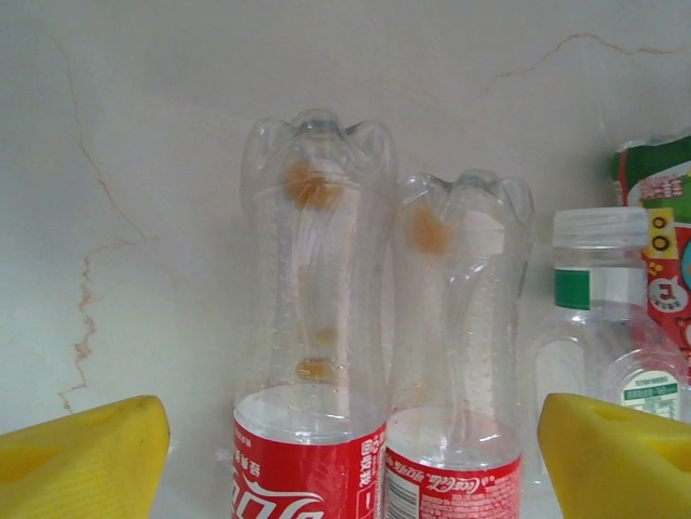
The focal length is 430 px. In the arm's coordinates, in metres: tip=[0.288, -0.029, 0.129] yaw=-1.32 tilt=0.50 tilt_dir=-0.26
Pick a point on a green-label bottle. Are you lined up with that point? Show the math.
Green-label bottle: pixel (610, 325)
Going straight down, the gripper lands at: (301, 342)
Offset right in the picture: about 0.143 m
Offset up in the picture: about -0.001 m
Picture right, in the arm's axes = (cos(yaw), sin(yaw)) = (cos(-1.32), sin(-1.32)) = (0.248, -0.969)
Picture up, in the arm's axes = (-sin(yaw), cos(yaw)) = (0.969, 0.248)
Move = offset right * picture right + offset up * picture up = 0.143 * (0.248, -0.969) + (-0.001) * (0.969, 0.248) = (0.034, -0.139) m
Target = tip + move = (0.288, -0.029) + (0.034, -0.139) = (0.322, -0.168) m
Length of the move = sqrt(0.034^2 + (-0.139)^2) = 0.143 m
Lined up (within 0.02 m)? 0.143 >= 0.02, so no
